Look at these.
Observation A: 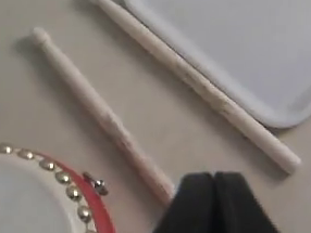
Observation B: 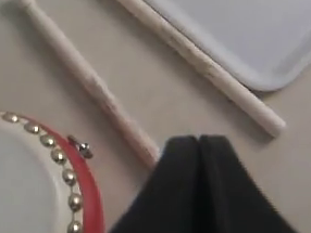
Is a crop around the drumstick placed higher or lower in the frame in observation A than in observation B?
lower
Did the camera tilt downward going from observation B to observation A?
no
